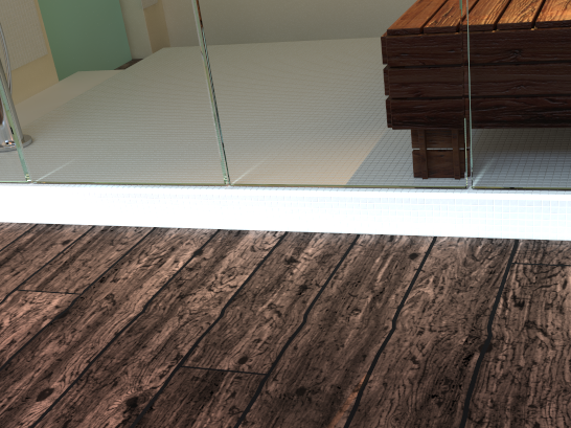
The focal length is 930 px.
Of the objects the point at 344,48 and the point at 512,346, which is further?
the point at 344,48

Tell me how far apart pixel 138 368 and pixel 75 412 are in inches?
7.5

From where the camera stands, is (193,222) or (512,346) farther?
(193,222)

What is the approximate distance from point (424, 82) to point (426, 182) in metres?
0.28

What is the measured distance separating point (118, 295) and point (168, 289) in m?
0.13

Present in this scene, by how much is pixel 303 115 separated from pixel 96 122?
2.11 feet

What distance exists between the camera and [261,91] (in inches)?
99.4

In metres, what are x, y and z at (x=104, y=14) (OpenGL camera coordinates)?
(-0.50, 0.55, -2.57)

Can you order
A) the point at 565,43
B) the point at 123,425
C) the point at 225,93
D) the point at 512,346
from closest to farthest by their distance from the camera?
the point at 123,425, the point at 512,346, the point at 565,43, the point at 225,93

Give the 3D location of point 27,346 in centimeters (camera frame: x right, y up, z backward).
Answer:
(-62, -32, -219)

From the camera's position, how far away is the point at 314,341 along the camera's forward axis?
2071mm

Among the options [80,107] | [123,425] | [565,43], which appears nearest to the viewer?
[123,425]

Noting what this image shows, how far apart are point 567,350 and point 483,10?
83 centimetres

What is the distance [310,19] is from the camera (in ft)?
7.86

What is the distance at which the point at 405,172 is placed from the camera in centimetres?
250

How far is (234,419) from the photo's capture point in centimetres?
182

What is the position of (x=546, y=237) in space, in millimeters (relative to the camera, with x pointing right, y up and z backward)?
(673, -61, -2426)

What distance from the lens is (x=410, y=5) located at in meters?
2.30

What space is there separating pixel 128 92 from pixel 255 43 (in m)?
0.43

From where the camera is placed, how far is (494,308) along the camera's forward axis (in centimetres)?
212

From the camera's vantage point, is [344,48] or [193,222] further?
[193,222]

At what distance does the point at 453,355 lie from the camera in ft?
6.42

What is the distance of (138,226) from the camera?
2.84m
